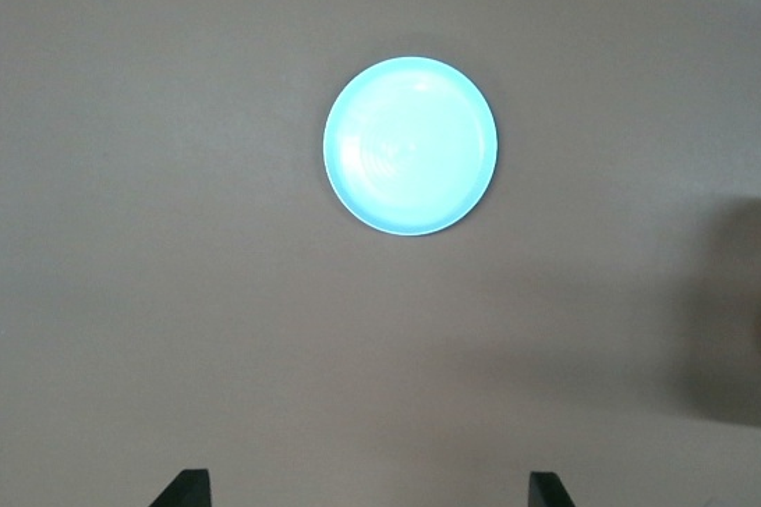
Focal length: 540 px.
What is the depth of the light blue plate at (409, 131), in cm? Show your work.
Real size ≈ 18.6 cm
Opposite edges: (410, 57), (410, 234)
Size in pixels = 234 - 57 = 177 px
Depth = focal length · real size / size in pixels = 540 · 18.6 / 177 = 56.7 cm
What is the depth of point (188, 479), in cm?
14.7
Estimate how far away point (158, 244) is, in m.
0.628
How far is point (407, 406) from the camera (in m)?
0.645
